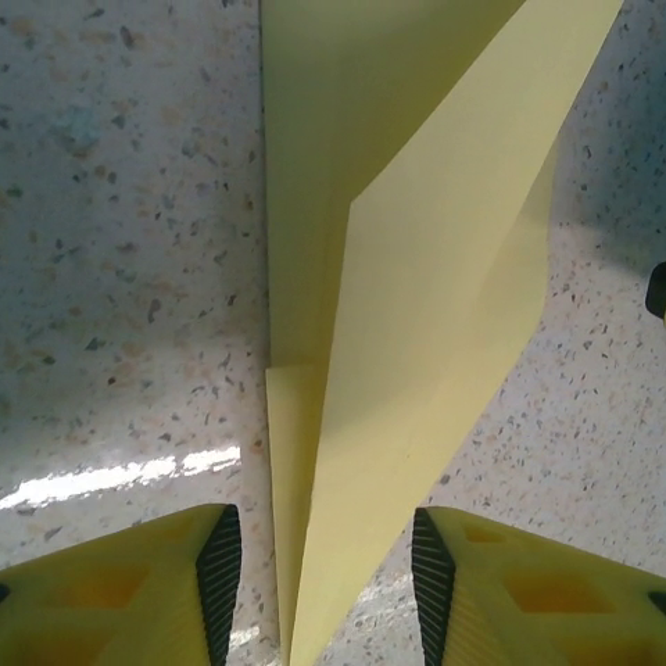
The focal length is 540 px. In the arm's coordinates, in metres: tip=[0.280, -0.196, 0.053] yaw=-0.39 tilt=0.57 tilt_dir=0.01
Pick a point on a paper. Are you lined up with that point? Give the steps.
Paper: at (455, 118)
Where the gripper would land: (234, 434)
Error right in the picture ≈ 0.034 m
Error up in the picture ≈ 0.069 m
Picture right, in the arm's axes = (cos(yaw), sin(yaw)) = (cos(-0.39), sin(-0.39)) = (0.925, -0.380)
Picture up, in the arm's axes = (-sin(yaw), cos(yaw)) = (0.380, 0.925)
Move = error right × picture right + error up × picture up = 0.034 × (0.925, -0.380) + 0.069 × (0.380, 0.925) = (0.058, 0.051) m
New position = tip + move = (0.280, -0.196) + (0.058, 0.051) = (0.338, -0.145) m
Distance to move = √(0.058² + 0.051²) = 0.077 m
Lined up (within 0.02 m)? 0.077 ≥ 0.02, so no
